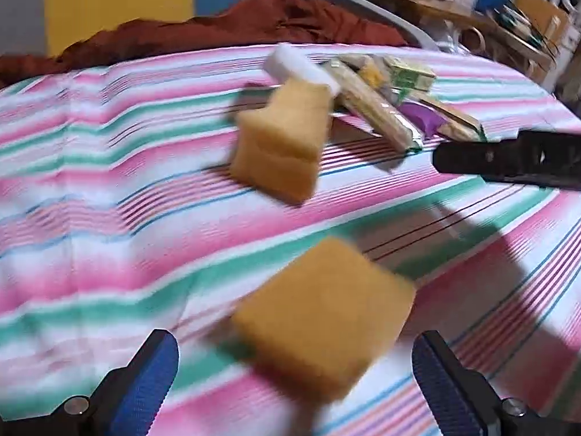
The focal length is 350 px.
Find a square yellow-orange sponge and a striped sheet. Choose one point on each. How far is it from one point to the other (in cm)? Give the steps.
Square yellow-orange sponge: pixel (332, 312), depth ≈ 14.8 cm
Striped sheet: pixel (92, 203), depth ≈ 21.1 cm
Difference across the image ≈ 16.1 cm
Depth difference = 21.1 - 14.8 = 6.3 cm
Total distance = sqrt(difference across the image^2 + depth difference^2) = sqrt(16.1^2 + 6.3^2) = 17.3 cm
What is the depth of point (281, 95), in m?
0.226
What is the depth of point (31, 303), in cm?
15.4
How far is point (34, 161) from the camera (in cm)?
22.1
